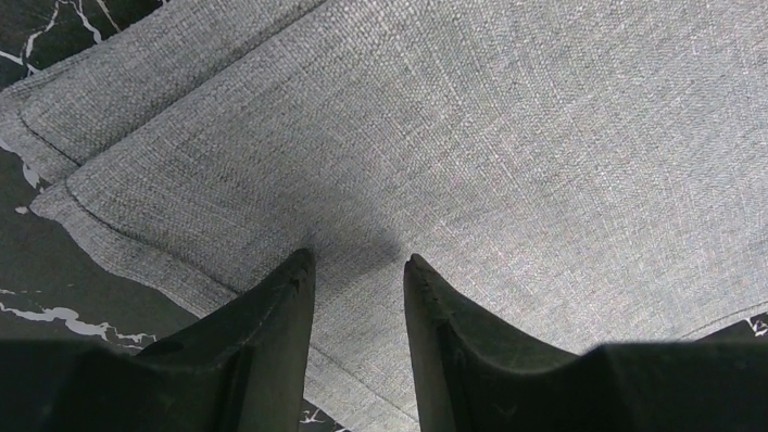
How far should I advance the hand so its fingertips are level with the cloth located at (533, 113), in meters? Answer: ~0.030 meters.
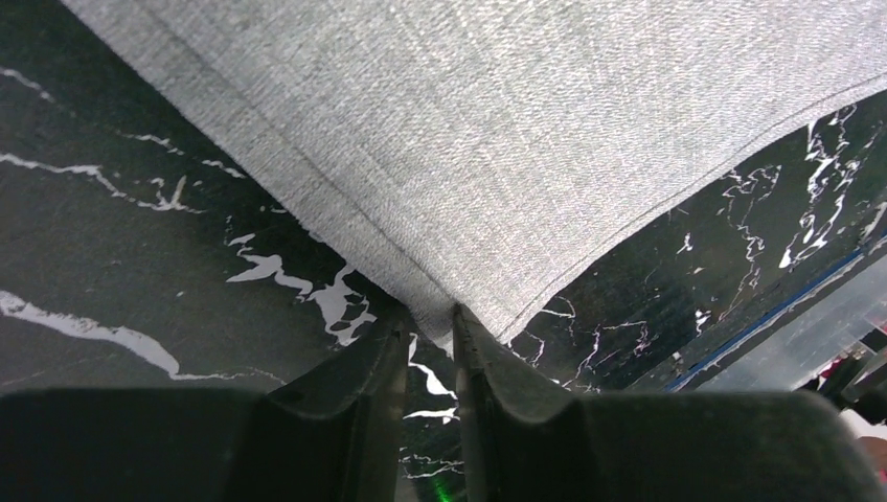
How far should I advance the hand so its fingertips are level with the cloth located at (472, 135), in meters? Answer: ~0.013 meters.
